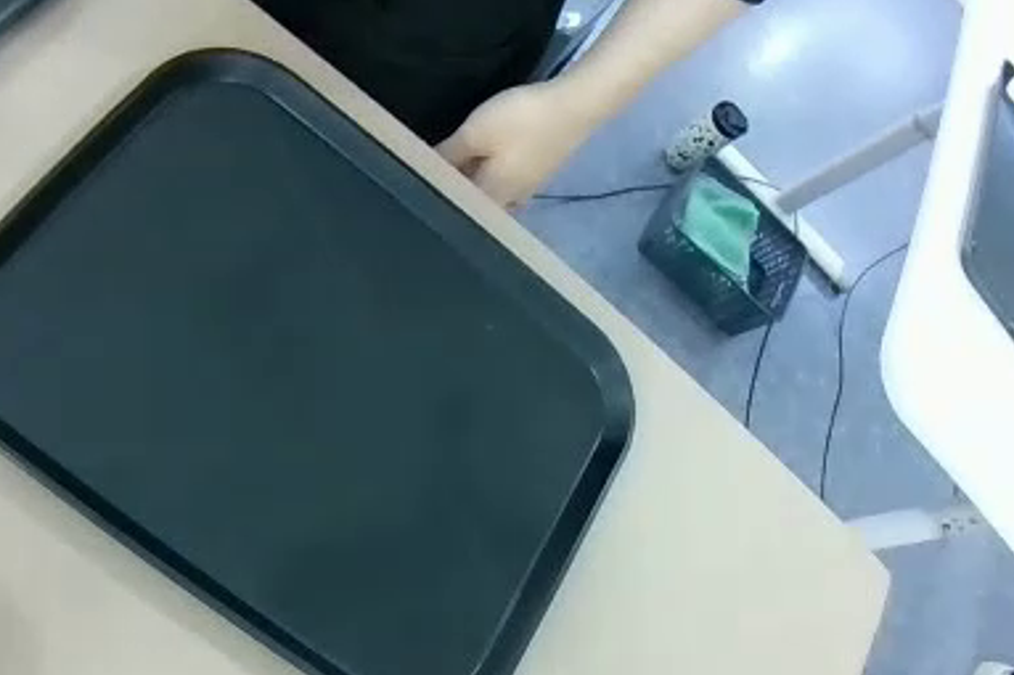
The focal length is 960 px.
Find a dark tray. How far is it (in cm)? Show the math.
Location: (234, 329)
Opposite edges: (45, 180), (553, 587)
Size in pixels = sqrt((553 - 45)**2 + (587 - 180)**2) = 651 px
Real size ~ 34.7 cm
Distance from the camera = focal length * real size / size in pixels = 960 * 34.7 / 651 = 51.2 cm
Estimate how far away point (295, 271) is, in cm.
50.2
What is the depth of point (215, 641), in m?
0.45
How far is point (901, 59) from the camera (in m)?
2.46
